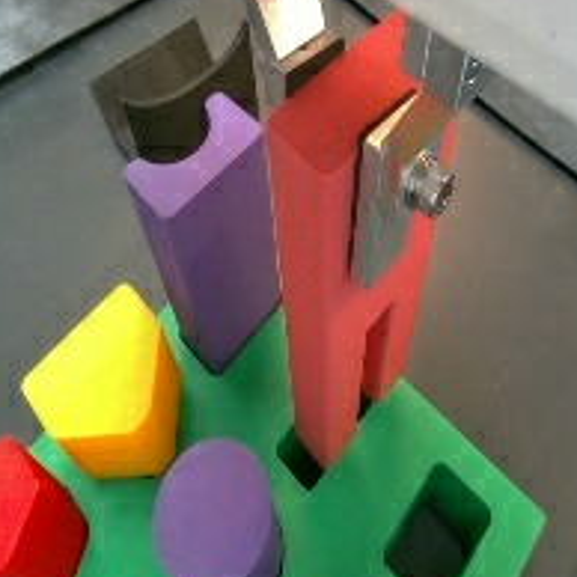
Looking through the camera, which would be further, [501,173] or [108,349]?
[501,173]

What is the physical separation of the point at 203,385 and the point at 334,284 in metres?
0.154

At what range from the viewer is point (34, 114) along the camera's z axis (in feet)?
1.630

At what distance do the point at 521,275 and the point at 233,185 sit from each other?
9.78 inches

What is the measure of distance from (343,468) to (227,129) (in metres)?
0.144

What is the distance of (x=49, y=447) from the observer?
268 millimetres

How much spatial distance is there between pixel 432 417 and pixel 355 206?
158 mm

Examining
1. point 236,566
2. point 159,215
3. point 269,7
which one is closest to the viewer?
point 269,7

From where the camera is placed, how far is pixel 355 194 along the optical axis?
0.127 meters

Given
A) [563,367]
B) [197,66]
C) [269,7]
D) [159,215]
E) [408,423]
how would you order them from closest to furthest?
[269,7] → [159,215] → [408,423] → [563,367] → [197,66]

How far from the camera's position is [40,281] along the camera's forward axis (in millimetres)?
393

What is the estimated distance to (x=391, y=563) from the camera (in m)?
0.265

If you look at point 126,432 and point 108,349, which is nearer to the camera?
point 126,432

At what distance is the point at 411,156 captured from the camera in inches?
4.34

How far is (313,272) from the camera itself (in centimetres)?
14.1

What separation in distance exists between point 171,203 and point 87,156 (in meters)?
0.298

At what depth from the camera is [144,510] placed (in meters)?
0.247

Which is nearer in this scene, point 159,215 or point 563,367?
point 159,215

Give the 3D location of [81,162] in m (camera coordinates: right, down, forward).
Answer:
(-0.197, -0.090, 0.457)

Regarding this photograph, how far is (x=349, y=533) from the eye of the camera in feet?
0.761

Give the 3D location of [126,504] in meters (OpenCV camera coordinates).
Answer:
(-0.087, 0.087, 0.249)

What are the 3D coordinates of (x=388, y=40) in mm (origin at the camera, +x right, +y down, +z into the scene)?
(29, -55, 138)

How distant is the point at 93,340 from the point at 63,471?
2.65 inches
